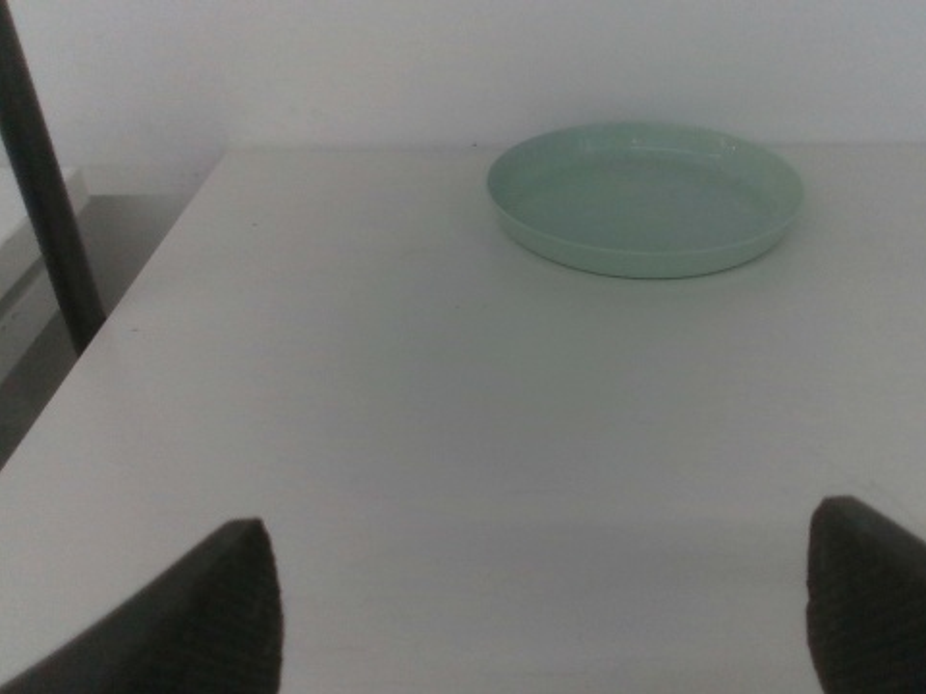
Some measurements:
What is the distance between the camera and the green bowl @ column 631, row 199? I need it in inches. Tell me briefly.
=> Roughly 21.5 inches.
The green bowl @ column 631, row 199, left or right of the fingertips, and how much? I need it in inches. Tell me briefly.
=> I'd say 2.6 inches to the right.
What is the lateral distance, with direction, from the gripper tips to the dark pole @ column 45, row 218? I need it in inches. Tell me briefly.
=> Probably 8.8 inches to the left.
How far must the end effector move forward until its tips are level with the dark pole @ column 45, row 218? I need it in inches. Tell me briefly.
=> 12.0 inches ahead.
